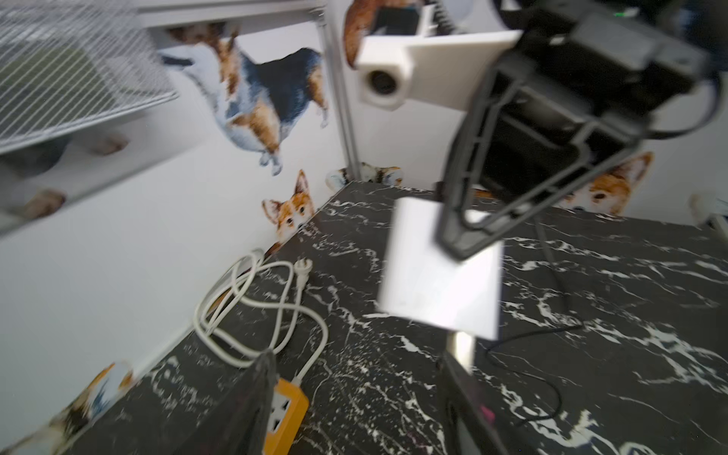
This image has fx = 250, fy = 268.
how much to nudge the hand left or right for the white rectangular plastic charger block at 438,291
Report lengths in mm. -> The off-center distance of the white rectangular plastic charger block at 438,291 from the gripper centerline is 33 mm right.
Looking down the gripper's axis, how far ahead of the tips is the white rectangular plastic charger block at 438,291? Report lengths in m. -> Looking down the gripper's axis, the fingertips are behind the white rectangular plastic charger block at 438,291 by 0.017 m.
